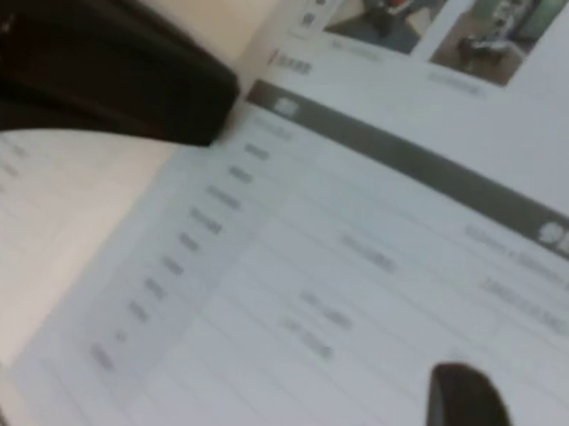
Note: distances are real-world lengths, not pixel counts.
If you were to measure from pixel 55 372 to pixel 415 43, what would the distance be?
0.453ft

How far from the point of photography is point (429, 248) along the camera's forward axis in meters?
0.203

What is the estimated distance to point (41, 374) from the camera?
0.257 m

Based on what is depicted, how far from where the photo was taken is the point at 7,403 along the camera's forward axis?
274 mm

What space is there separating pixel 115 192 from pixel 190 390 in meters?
0.075

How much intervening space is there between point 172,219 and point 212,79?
4.3cm

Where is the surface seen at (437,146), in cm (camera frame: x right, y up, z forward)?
(3.7, 1.6, 21.4)

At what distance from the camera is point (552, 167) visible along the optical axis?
196 mm

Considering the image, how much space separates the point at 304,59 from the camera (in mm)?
251

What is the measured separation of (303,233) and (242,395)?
4.3 cm

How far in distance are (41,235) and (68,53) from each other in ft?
0.243

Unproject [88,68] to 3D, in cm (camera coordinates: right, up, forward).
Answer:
(-5.2, 3.9, 23.2)

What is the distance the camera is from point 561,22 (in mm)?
211

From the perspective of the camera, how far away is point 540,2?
0.217 metres

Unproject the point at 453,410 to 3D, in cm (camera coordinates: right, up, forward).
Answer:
(1.9, -2.3, 10.2)

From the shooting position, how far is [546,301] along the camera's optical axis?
184 mm

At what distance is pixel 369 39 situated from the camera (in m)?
0.241

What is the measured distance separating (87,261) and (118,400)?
50mm
